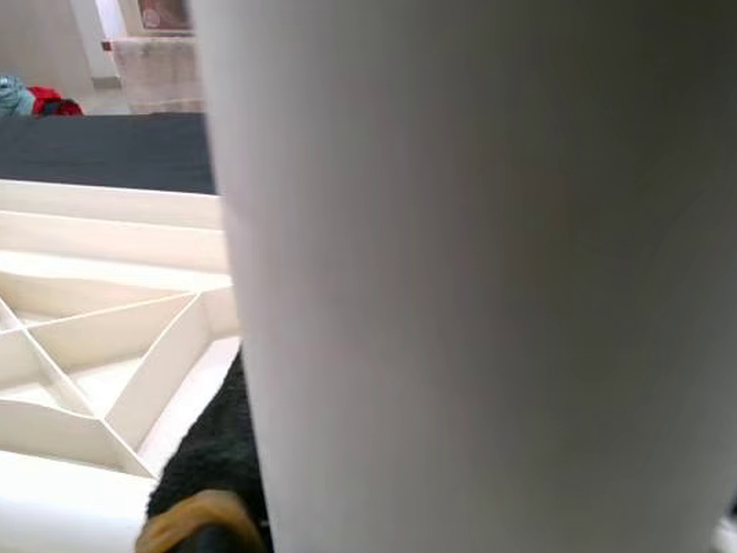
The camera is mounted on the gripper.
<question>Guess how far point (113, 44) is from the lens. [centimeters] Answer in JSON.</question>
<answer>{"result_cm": 96.8}</answer>
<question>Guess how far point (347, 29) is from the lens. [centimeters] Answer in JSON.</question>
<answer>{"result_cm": 4.2}</answer>
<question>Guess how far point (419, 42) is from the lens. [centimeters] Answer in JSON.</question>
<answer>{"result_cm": 4.1}</answer>
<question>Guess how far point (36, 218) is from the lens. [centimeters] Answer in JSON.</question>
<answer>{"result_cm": 35.8}</answer>
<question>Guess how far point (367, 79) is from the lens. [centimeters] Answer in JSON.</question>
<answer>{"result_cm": 4.3}</answer>
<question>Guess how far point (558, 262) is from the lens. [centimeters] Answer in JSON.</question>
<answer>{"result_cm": 4.6}</answer>
